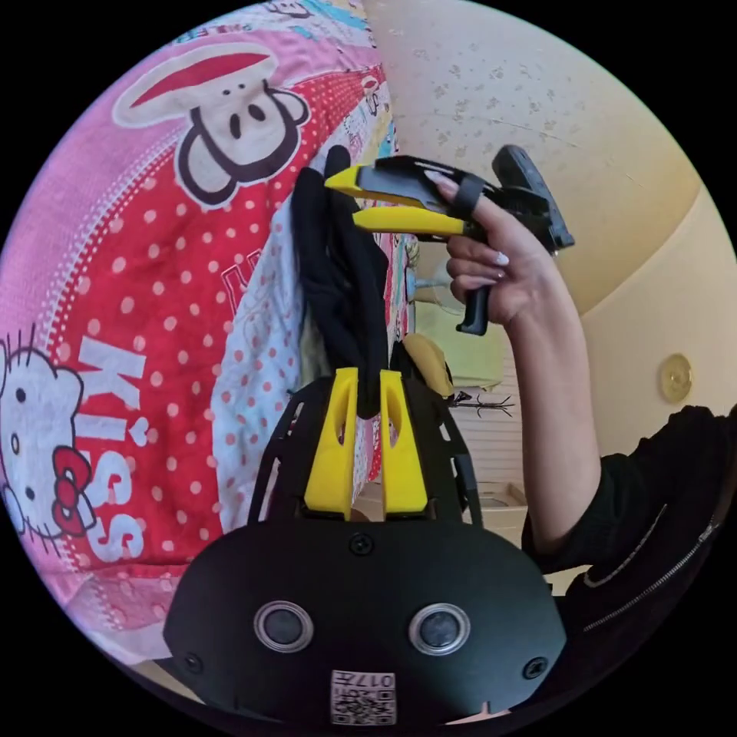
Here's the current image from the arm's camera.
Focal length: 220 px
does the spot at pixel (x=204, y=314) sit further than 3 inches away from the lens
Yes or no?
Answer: yes
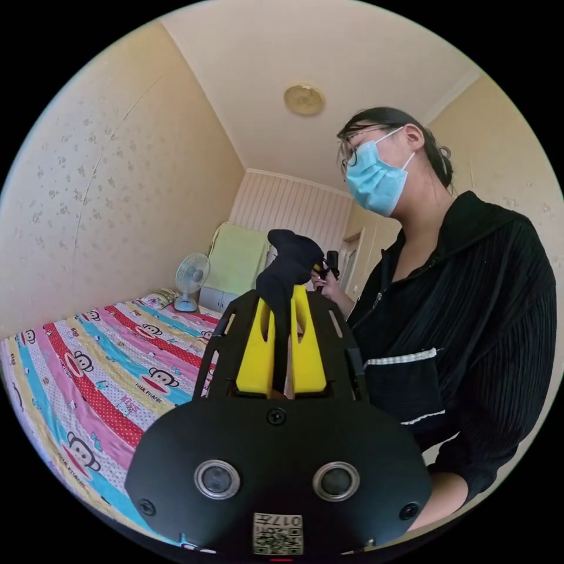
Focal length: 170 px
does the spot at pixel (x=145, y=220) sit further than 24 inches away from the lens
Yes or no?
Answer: yes
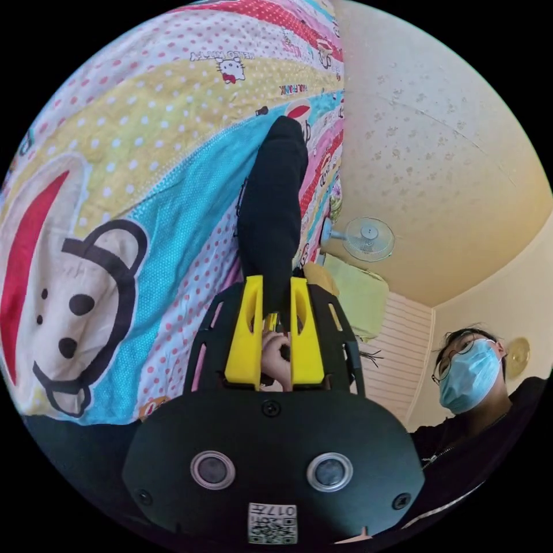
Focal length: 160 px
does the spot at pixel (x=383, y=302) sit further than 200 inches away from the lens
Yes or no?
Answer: no
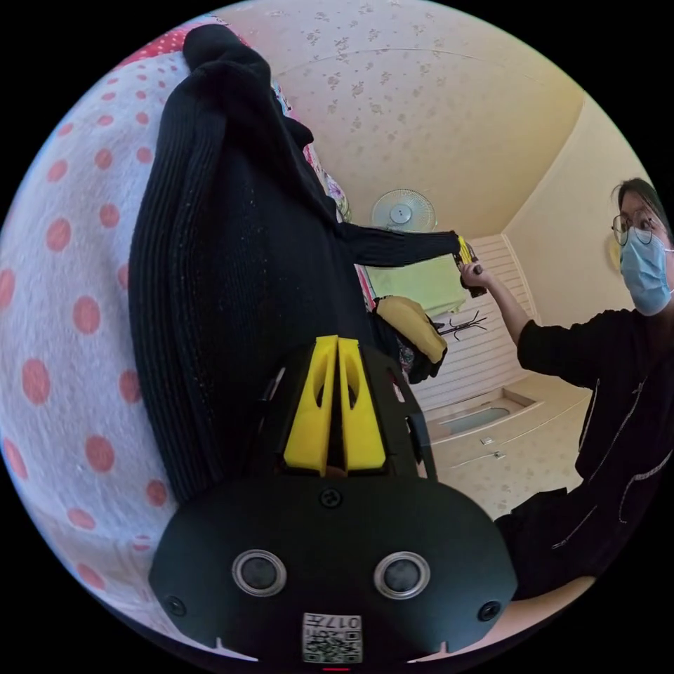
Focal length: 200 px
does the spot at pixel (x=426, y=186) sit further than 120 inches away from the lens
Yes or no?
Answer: no
